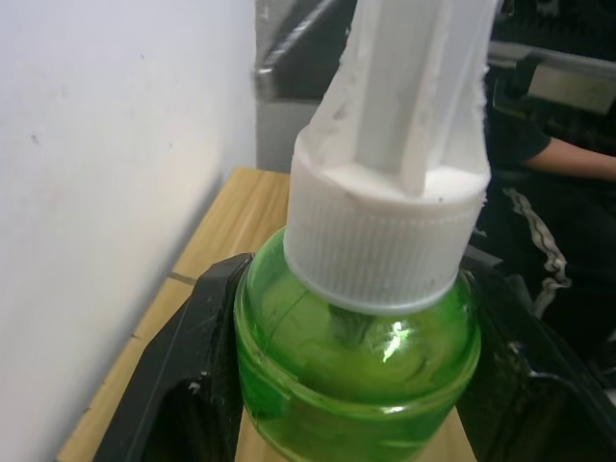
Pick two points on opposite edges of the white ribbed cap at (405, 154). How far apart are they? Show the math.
Real size: about 2.9 cm
Endpoints: (296, 143), (487, 163)
Size in the image = sqrt((487 - 296)^2 + (163 - 143)^2) = 192 px
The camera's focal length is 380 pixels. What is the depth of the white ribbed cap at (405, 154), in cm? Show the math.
Depth = focal length * real size / size in the image = 380 * 2.9 / 192 = 5.7 cm
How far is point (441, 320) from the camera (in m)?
0.062
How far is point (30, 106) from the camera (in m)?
0.197
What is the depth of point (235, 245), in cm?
43.7
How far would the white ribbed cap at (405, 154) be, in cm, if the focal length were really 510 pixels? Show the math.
Depth = focal length * real size / size in the image = 510 * 2.9 / 192 = 7.7 cm
